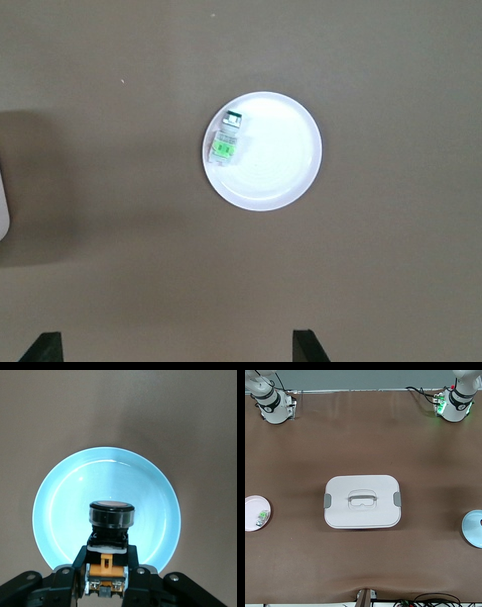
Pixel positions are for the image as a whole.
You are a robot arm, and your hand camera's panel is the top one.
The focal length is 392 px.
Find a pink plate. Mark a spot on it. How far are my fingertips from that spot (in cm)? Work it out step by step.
Where the fingertips would meet: pixel (178, 338), depth ≈ 16.4 cm
Pink plate: pixel (283, 163), depth ≈ 62.4 cm
Forward = object depth − fingertip depth = 62.4 − 16.4 = 46.0 cm
Right of the fingertips ≈ 13.9 cm
Down from the fingertips ≈ -11.1 cm
Straight-line distance = √(forward² + right² + down²) = √(46.0² + 13.9² + (-11.1)²) = 49.3 cm
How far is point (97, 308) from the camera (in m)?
0.687
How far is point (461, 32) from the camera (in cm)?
58.1
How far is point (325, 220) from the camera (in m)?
0.648
